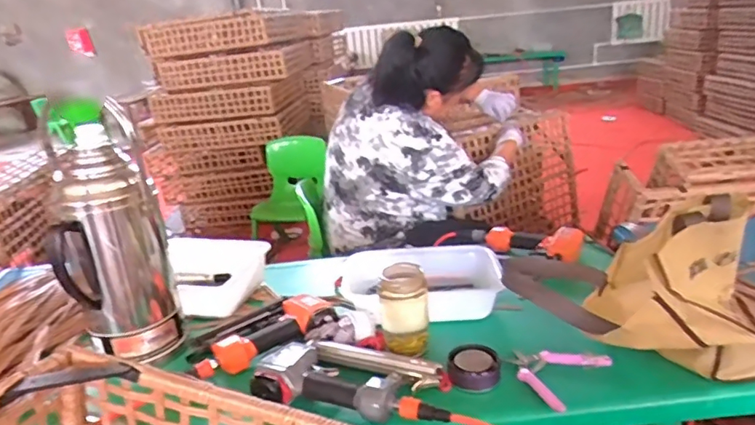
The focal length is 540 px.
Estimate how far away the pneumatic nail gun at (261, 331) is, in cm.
92.9
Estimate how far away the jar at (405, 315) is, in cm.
87.7
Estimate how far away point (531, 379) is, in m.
0.801
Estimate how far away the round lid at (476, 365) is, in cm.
79.9
